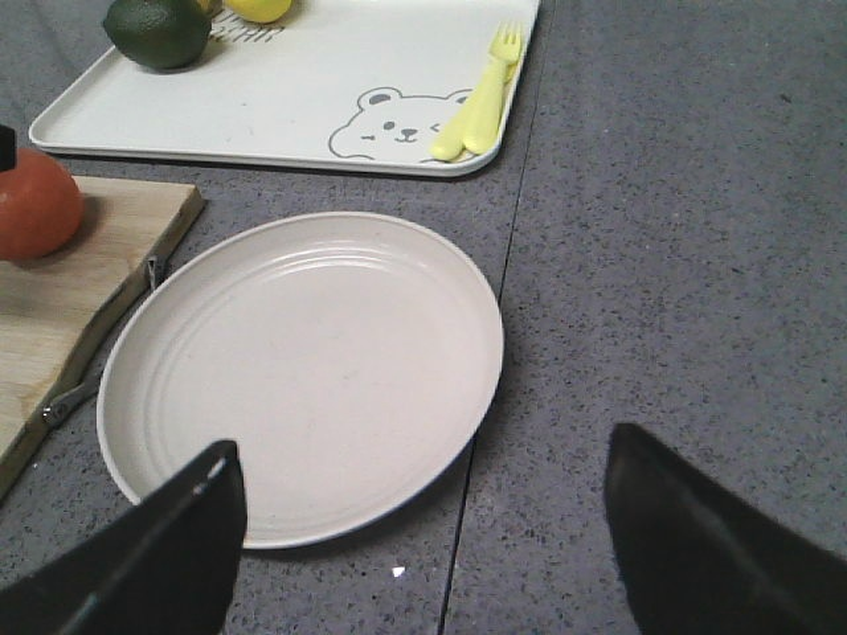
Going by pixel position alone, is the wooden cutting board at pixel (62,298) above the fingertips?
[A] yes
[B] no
[A]
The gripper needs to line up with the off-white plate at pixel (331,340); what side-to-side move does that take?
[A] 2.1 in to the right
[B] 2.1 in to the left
[B]
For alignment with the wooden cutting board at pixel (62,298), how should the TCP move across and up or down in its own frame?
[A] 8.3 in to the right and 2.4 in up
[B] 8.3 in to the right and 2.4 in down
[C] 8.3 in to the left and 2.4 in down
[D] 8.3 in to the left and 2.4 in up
[C]
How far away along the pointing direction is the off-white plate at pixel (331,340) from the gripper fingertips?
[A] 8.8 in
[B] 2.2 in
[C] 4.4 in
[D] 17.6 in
[A]
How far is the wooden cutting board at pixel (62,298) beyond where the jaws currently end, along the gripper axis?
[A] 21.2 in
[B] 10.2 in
[B]
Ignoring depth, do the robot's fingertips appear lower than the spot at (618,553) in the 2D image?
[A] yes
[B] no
[B]
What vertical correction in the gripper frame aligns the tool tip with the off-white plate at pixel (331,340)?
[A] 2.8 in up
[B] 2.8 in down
[B]
